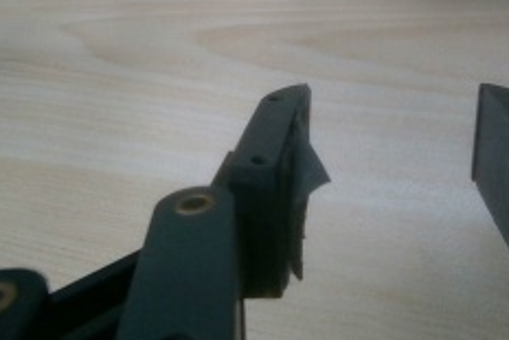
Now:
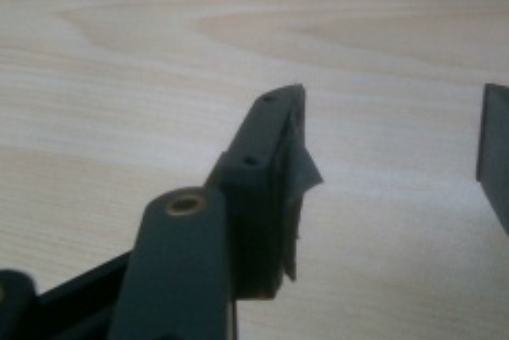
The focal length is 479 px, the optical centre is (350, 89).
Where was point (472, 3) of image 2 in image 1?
[465, 14]
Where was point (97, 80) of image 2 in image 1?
[99, 92]
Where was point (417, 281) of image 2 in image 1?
[412, 289]
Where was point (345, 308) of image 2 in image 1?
[341, 316]
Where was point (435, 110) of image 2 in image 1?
[428, 121]
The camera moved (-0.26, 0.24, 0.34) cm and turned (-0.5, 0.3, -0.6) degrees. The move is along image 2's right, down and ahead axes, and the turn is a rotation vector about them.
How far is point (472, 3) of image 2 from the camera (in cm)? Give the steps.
In image 1: (465, 14)
Lens distortion: small
With the camera's turn undone = (465, 14) rotated by (0.5, -0.3, 0.6) degrees = (463, 11)
Disparity in x = 463 - 472 = -9 px, too small to triangulate
Estimated depth: about 17.2 cm
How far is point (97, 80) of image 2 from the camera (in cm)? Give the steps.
In image 1: (99, 92)
Lens distortion: small
With the camera's turn undone = (99, 92) rotated by (0.5, -0.3, 0.6) degrees = (96, 85)
Disparity in y = 85 - 80 = 5 px, too small to triangulate
Estimated depth: about 20.5 cm
